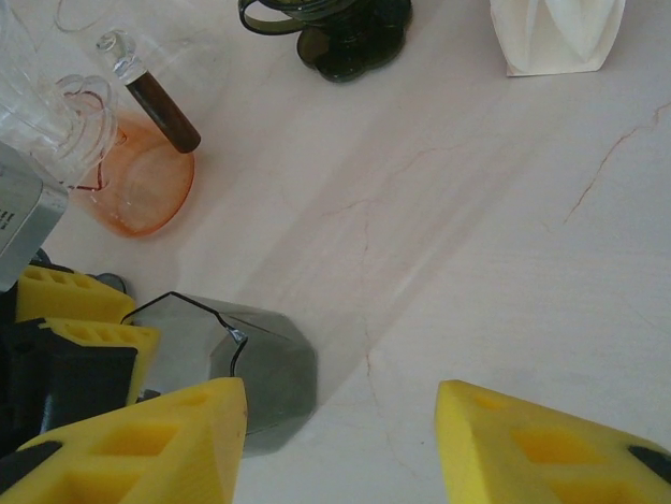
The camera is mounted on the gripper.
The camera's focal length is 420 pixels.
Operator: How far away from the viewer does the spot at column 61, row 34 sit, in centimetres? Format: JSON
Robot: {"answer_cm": 51.5}
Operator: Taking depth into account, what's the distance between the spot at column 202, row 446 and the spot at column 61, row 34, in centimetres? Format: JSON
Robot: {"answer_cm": 62.5}
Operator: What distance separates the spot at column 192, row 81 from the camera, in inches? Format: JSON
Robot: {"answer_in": 15.9}
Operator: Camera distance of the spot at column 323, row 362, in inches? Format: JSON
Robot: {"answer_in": 10.9}
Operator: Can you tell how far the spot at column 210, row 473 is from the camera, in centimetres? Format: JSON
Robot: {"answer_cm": 7.3}
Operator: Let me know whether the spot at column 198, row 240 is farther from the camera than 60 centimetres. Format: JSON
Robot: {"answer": false}
